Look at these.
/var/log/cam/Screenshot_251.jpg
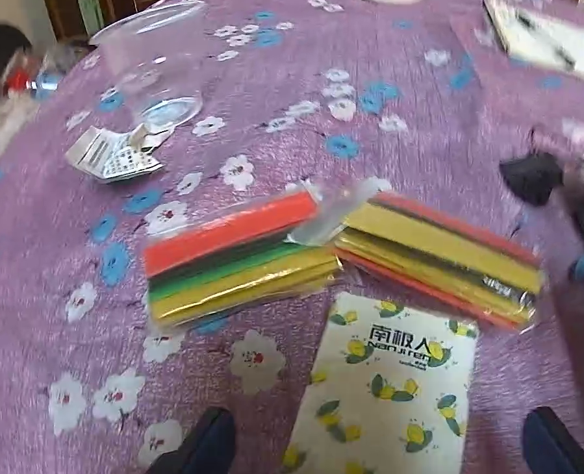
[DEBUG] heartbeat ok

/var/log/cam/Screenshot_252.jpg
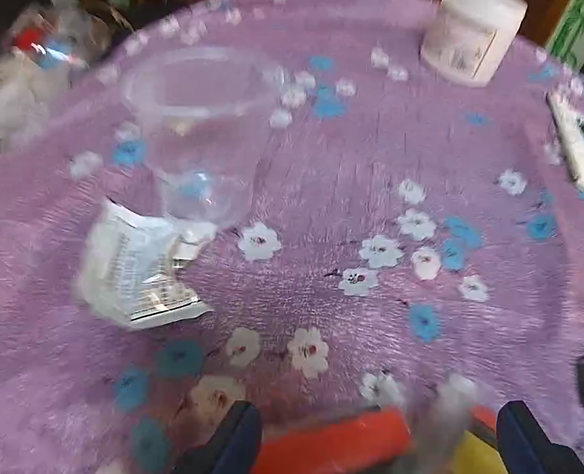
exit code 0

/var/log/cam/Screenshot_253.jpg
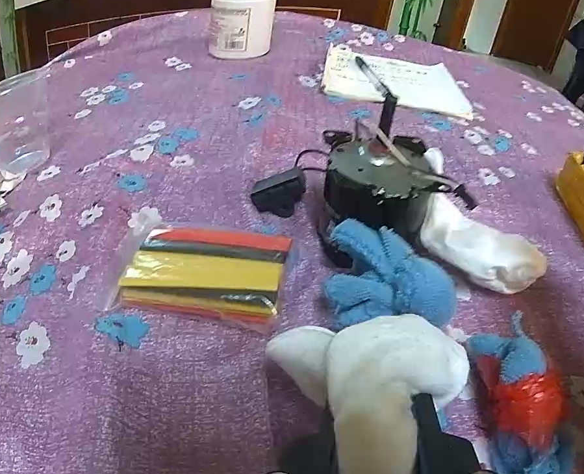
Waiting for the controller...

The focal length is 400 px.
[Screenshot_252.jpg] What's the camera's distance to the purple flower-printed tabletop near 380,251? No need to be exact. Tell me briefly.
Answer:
About 8 inches.
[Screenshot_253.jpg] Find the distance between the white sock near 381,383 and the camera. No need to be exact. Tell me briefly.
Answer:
It's 4 inches away.
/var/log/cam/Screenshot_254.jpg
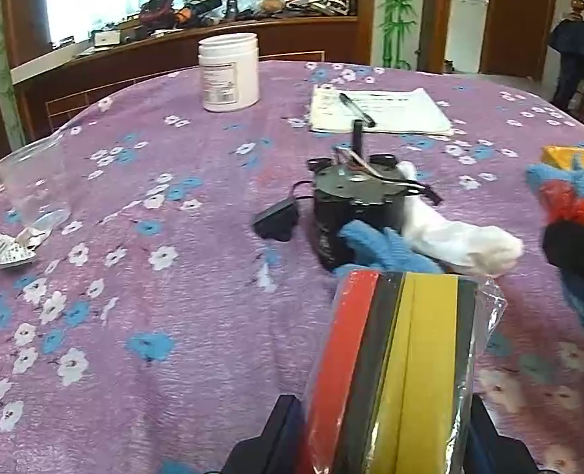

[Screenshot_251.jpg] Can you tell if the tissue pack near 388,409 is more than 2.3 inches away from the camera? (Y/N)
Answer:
Y
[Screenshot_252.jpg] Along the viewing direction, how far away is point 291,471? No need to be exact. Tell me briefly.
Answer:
Approximately 5 inches.
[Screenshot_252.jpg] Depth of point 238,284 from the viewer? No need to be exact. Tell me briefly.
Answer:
It's 8 inches away.
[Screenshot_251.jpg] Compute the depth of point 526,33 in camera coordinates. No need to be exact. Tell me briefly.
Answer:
The camera is 14 inches from point 526,33.
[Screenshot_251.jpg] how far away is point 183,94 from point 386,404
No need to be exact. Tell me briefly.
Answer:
That's roughly 10 inches.
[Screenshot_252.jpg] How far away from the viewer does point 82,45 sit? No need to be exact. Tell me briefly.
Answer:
31 inches, roughly.
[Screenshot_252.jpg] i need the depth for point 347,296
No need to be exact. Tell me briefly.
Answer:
Somewhere near 7 inches.
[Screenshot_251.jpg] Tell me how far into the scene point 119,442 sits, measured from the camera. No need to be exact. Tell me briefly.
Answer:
About 5 inches from the camera.
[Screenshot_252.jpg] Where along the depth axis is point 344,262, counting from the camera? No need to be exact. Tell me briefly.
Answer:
Approximately 8 inches.
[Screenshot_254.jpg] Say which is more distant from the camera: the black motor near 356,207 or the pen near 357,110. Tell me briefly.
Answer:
Looks like the pen.
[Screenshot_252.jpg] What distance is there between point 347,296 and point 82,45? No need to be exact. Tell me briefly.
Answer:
Around 37 inches.
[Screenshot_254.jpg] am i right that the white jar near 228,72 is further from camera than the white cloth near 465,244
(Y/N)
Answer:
Y
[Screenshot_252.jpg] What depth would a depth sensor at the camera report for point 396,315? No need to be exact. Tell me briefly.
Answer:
Maybe 7 inches.
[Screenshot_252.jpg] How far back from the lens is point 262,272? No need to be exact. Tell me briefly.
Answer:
8 inches from the camera.
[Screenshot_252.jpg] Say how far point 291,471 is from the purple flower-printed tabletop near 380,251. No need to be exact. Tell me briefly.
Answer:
Roughly 5 inches in a straight line.
